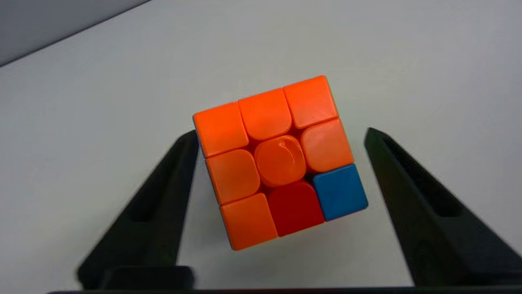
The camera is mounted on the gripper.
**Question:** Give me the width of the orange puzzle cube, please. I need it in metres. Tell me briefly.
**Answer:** Probably around 0.055 metres.

